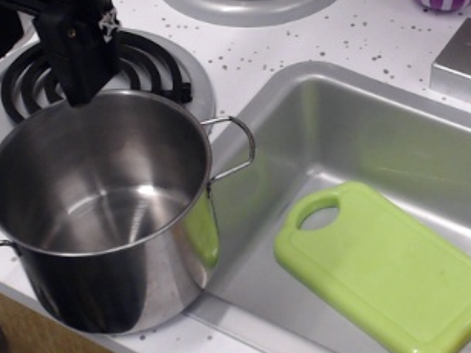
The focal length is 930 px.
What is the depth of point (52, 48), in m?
0.351
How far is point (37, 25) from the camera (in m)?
0.344
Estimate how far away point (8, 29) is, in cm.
40.8
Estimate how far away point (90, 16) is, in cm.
34.3
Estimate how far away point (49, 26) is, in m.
0.341
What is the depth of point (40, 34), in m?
0.348
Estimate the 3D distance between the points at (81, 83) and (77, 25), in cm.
2.8
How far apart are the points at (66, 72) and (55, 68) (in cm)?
0.5
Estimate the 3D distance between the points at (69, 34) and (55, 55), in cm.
1.4
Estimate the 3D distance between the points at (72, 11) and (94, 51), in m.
0.034
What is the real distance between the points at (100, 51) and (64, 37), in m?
0.035
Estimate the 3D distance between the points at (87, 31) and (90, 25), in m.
0.005
